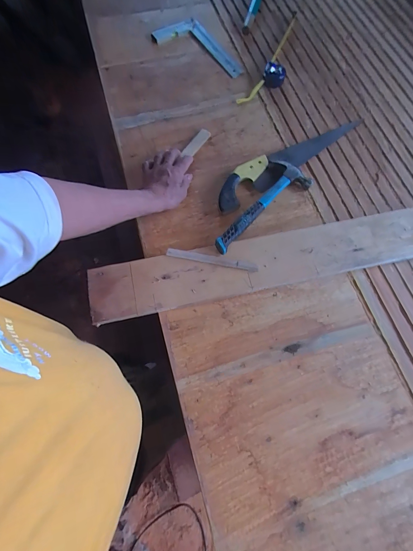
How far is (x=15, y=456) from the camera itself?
17.3 centimetres

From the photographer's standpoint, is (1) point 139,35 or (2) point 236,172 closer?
(2) point 236,172

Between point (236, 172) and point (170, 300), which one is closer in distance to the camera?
point (170, 300)

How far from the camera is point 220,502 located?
40.6 cm

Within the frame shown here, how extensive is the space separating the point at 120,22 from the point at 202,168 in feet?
1.849

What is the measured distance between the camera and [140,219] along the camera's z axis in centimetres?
56.0

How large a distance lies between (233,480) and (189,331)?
0.241m

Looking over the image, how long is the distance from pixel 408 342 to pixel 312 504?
1.071ft

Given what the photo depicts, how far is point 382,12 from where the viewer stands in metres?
0.859

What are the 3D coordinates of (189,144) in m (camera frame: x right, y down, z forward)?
(-0.041, -0.315, 0.643)

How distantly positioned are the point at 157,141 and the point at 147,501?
1289mm

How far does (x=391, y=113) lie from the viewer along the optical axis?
0.716 metres

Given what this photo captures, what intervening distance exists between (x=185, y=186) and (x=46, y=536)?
0.547 metres

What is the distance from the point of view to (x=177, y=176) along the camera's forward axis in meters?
0.557

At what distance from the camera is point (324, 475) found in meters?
0.421

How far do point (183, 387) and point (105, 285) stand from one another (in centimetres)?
23.4

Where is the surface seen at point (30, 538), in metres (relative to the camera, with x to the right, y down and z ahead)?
(-0.104, 0.155, 0.158)

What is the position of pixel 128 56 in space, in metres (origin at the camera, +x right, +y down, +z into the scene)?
(-0.216, -0.604, 0.738)

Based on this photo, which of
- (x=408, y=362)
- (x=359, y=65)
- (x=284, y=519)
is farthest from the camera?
(x=359, y=65)

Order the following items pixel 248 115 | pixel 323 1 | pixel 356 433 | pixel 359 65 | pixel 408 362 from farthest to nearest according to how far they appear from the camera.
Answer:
pixel 323 1
pixel 359 65
pixel 248 115
pixel 408 362
pixel 356 433

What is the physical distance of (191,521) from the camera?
1058mm

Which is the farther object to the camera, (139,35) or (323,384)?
(139,35)

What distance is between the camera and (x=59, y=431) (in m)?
0.218
